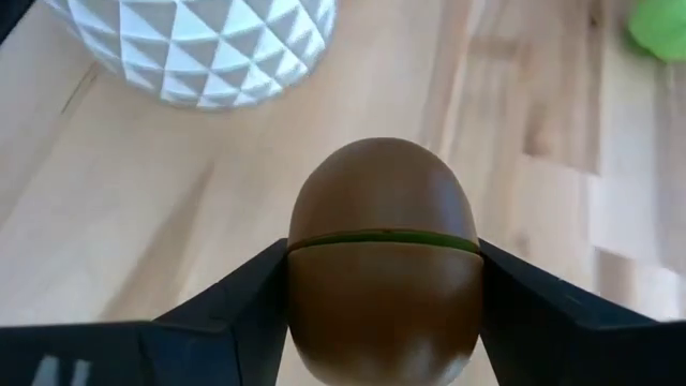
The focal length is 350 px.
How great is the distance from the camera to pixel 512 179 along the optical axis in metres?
0.182

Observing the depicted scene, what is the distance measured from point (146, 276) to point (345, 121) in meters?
0.118

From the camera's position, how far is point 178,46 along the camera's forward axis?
0.126m

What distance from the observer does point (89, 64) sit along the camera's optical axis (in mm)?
179

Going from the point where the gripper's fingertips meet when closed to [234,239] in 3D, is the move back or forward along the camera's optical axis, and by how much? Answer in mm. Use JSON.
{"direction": "forward", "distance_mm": 50}

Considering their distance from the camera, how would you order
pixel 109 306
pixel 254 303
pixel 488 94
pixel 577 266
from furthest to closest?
pixel 488 94, pixel 577 266, pixel 109 306, pixel 254 303

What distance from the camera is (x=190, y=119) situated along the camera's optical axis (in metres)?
0.175

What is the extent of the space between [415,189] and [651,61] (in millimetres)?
236

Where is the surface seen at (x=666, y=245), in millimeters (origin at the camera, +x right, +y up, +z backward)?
(162, -25, -178)

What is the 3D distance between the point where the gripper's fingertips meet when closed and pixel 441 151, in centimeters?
9.3

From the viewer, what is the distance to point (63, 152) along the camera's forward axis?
163 millimetres

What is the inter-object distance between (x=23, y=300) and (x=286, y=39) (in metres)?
0.153

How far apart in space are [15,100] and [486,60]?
0.248m

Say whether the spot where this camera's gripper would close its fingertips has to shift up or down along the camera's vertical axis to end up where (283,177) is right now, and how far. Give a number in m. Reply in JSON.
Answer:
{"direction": "up", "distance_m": 0.028}

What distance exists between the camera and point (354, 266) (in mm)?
77

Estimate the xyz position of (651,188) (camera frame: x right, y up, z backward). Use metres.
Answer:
(0.163, 0.004, -0.188)

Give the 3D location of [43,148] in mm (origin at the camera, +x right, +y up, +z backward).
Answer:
(-144, 22, -163)

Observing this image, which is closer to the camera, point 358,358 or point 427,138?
point 358,358

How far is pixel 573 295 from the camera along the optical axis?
0.229ft

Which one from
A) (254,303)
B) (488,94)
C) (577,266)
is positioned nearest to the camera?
(254,303)

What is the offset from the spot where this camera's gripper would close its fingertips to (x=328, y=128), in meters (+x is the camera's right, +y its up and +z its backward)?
(-0.022, 0.054, -0.072)

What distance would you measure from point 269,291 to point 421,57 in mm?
169

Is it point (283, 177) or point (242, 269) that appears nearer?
point (242, 269)

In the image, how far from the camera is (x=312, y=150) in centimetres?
17.7

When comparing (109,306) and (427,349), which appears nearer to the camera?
(427,349)

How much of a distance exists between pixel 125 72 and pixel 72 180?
5.9cm

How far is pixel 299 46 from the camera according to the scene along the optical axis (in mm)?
157
